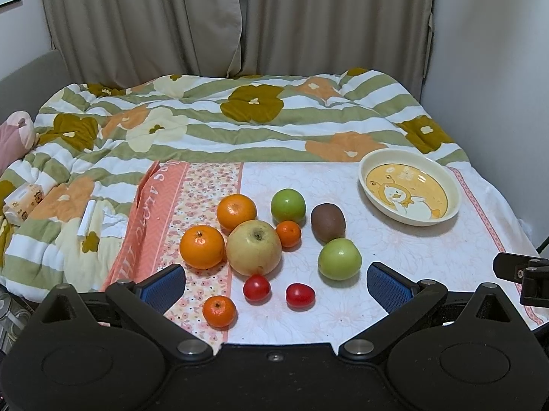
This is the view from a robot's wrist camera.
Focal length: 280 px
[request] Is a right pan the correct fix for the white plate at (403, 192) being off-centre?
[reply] Yes.
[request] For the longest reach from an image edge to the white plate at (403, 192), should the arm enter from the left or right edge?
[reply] Left.
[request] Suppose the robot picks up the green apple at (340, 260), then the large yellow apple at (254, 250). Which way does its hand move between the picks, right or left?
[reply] Left.
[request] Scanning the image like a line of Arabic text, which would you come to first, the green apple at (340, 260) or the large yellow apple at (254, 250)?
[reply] The green apple.
